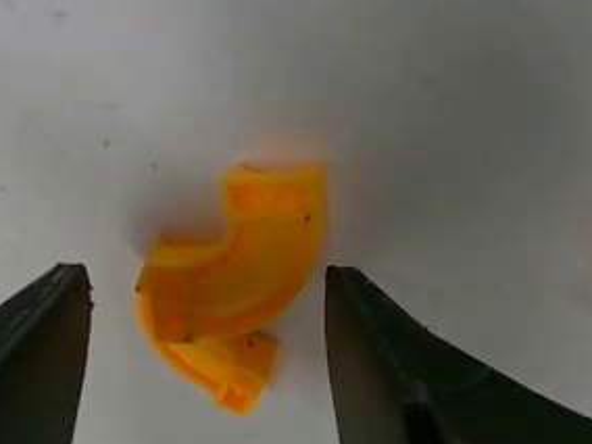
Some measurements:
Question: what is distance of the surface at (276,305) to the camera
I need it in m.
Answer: 0.146

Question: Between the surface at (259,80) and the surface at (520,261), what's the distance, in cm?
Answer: 5.5

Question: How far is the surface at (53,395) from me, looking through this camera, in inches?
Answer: 4.7

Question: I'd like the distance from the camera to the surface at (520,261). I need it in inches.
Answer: 5.7

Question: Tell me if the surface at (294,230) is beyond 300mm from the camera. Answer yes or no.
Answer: no

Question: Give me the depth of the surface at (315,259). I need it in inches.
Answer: 5.7

